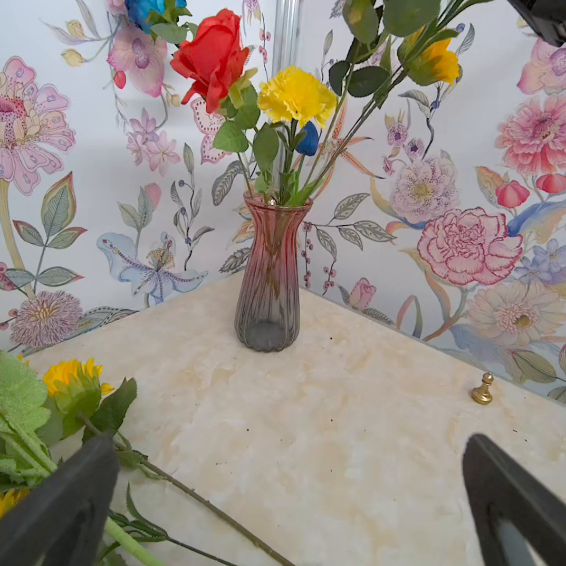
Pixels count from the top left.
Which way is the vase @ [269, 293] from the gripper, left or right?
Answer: Left
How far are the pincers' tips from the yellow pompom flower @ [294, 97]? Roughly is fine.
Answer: 308 mm
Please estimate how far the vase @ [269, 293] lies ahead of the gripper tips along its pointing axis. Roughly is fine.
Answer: 370 mm
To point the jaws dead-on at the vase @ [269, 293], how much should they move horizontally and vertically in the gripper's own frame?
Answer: Left by 31 mm, down by 188 mm
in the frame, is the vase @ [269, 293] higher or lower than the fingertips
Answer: Higher
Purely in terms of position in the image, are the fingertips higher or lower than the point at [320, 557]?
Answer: Higher
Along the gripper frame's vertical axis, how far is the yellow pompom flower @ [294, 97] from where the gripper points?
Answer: Up by 61 mm
